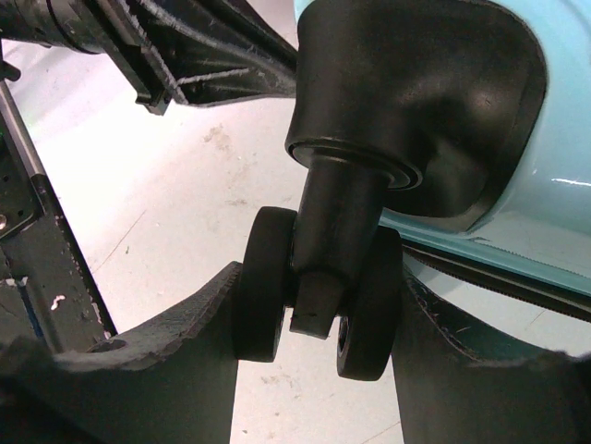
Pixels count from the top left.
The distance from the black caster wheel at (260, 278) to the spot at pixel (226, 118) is 27.6 cm.
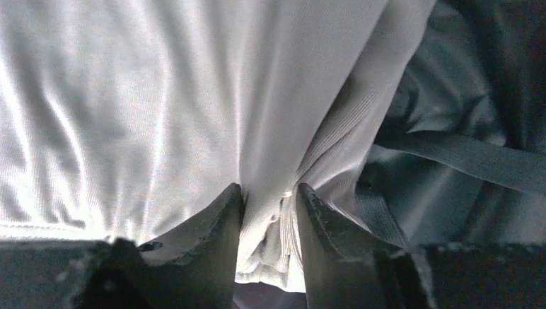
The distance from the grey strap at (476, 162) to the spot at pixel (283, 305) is 15.5 cm.
